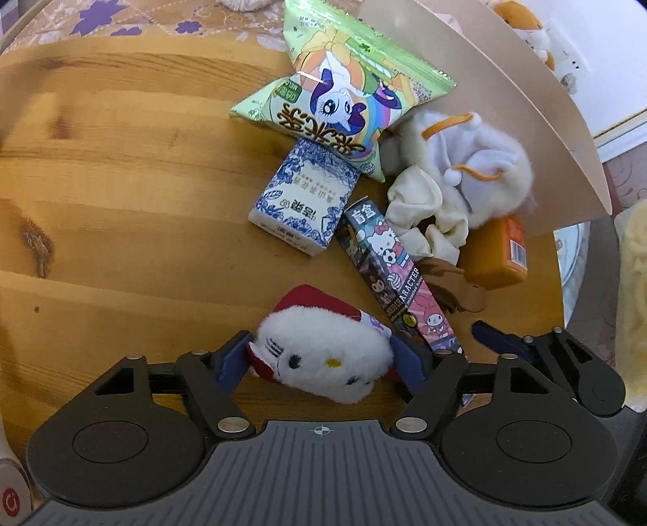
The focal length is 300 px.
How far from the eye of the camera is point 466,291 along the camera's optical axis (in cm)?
19.4

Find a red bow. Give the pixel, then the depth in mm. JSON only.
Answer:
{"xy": [261, 366], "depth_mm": 122}

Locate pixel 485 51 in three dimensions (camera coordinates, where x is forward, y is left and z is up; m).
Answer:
(0.258, -0.199, 0.259)

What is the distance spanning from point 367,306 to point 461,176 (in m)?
0.107

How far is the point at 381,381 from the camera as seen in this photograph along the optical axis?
0.613 feet

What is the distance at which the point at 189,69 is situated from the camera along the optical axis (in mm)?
185

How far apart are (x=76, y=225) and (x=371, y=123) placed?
0.607 ft

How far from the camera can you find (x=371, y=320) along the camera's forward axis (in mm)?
145

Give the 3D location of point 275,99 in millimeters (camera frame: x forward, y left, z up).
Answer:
(151, 27, 94)

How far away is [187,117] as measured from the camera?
0.582 ft

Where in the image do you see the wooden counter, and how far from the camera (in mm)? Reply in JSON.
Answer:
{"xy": [121, 202], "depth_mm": 151}

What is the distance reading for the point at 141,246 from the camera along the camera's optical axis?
0.151 m

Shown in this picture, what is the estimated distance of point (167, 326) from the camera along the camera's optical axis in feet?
0.485

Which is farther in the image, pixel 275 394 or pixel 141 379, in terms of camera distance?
pixel 275 394

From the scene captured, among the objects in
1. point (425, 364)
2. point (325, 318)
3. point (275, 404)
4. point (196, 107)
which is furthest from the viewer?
point (196, 107)

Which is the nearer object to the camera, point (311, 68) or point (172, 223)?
point (311, 68)

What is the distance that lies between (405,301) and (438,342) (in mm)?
37

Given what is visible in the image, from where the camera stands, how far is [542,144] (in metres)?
0.159

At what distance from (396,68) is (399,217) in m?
0.095
